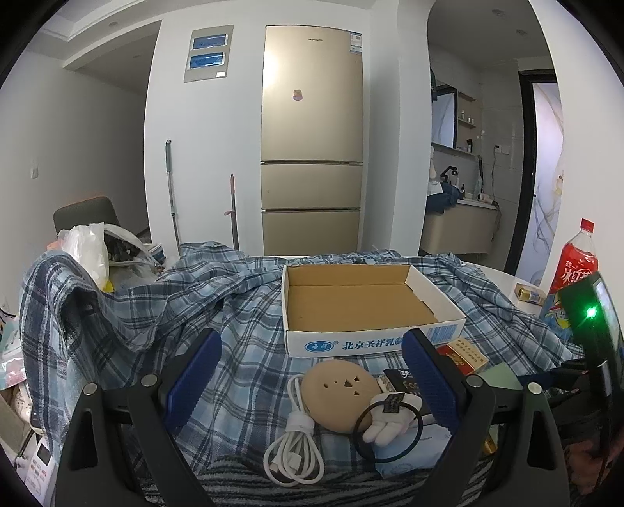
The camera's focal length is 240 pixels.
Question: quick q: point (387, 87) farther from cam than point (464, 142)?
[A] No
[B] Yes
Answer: [A] No

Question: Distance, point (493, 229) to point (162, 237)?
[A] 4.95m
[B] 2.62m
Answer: [B] 2.62m

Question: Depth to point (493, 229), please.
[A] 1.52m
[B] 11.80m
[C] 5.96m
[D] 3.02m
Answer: [A] 1.52m

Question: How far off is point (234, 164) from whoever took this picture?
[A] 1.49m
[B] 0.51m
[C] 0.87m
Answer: [A] 1.49m

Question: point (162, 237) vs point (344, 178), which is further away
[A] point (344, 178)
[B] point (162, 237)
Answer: [B] point (162, 237)

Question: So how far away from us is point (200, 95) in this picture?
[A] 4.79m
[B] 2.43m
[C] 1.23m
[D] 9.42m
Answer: [C] 1.23m

